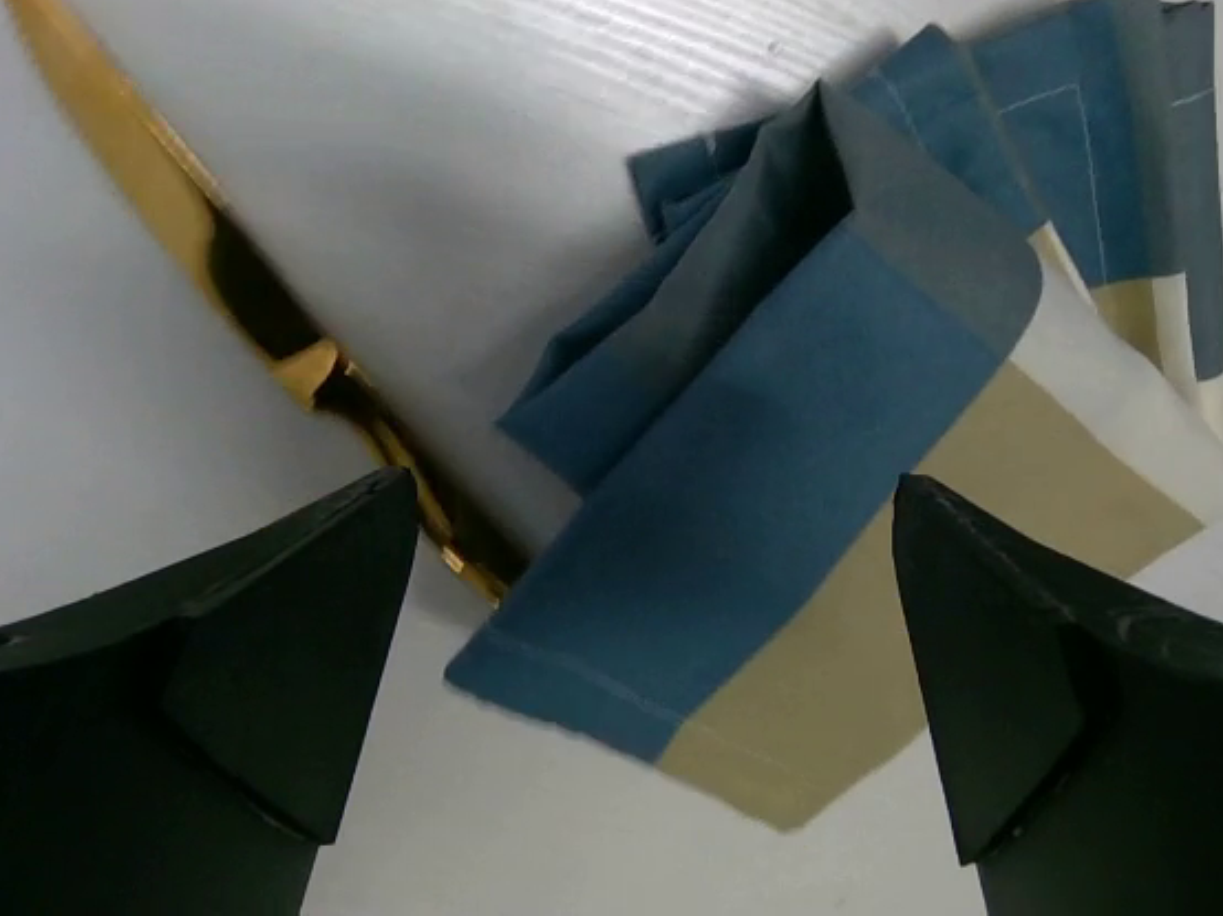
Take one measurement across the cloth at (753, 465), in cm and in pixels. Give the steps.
Physical size ≈ 24.4 cm
Endpoints: (458, 683), (1210, 130)
Size in pixels = √((1210 - 458)² + (683 - 130)²) = 933 px
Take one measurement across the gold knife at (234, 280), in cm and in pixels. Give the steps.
Physical size ≈ 1.7 cm
Endpoints: (210, 301), (263, 257)
Size in pixels = √((263 - 210)² + (301 - 257)²) = 69 px
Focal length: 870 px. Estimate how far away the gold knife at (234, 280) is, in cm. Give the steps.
Depth = focal length × physical size / size in pixels = 870 × 1.7 / 69 = 21.4 cm
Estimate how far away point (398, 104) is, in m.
0.206
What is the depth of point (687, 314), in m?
0.185
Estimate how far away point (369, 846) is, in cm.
28.0
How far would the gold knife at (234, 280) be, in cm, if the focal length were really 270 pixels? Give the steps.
Depth = focal length × physical size / size in pixels = 270 × 1.7 / 69 = 6.7 cm
